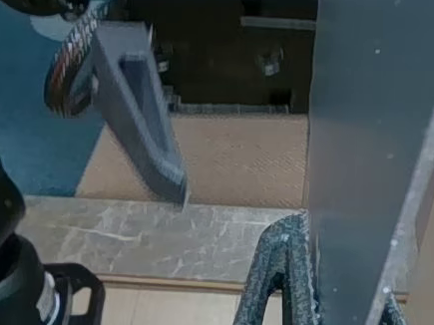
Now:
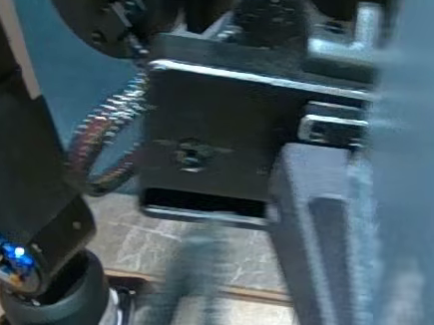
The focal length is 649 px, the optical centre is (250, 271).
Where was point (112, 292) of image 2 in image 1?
[48, 275]
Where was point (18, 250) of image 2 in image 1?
out of view
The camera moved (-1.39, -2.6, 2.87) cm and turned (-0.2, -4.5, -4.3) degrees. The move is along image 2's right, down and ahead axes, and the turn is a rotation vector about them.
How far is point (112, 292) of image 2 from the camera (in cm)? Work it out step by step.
Same point in image 1: (48, 275)
Lens distortion: small
Corrected for the turn = (48, 275) rotated by (0.2, 4.5, 4.3) degrees = (103, 260)
Disparity in y = 260 - 292 = -32 px
Pixels from centre = 260 - 271 = -11 px
Depth = (focal length * move down - pixels from centre * move ahead) / disparity = (649 * (-2.6) - (-11) * 2.87) / (-32) = (-1687.4 - (-31.57)) / (-32) = -1655.83 / (-32) = 51.7 cm
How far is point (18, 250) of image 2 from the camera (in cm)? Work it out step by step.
Same point in image 1: out of view, so can't triangulate
Depth by eye: about 40.3 cm
